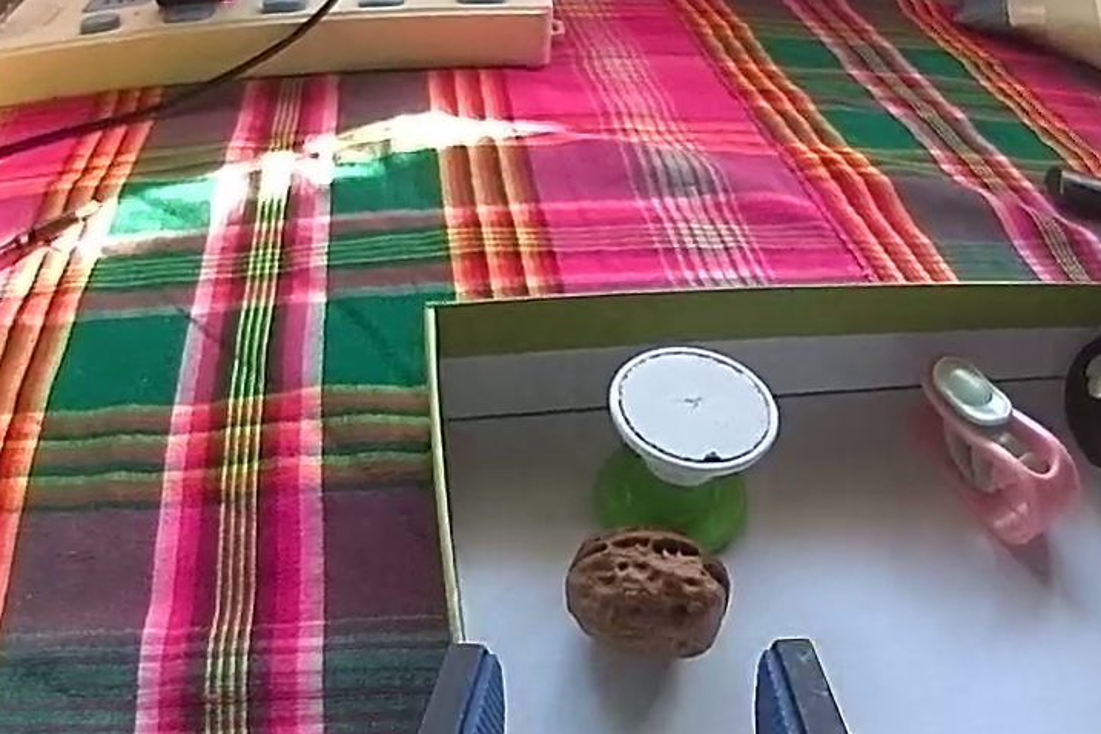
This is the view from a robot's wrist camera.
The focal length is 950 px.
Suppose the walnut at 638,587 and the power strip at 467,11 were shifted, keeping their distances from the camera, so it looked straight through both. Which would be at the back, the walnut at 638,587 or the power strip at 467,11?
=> the power strip
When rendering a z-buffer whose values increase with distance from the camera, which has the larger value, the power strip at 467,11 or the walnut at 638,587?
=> the power strip
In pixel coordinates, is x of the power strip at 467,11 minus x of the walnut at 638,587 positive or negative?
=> negative
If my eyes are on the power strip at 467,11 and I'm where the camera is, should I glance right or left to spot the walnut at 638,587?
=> right
